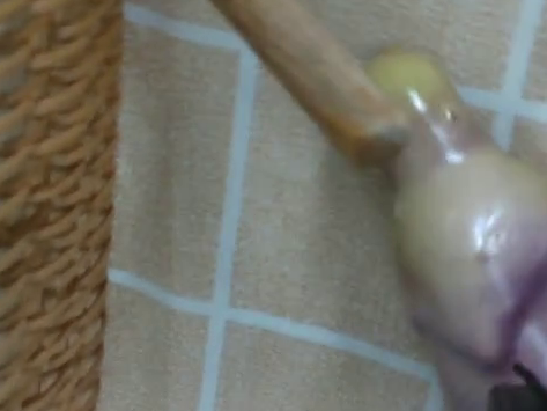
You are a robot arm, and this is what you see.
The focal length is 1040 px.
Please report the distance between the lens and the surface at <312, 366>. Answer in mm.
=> 177 mm
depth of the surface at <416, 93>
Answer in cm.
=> 13.9 cm
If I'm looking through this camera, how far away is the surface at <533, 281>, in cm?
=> 13.1 cm
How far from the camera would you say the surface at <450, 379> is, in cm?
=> 14.3 cm
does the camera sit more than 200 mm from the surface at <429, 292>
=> No
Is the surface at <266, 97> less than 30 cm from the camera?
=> Yes
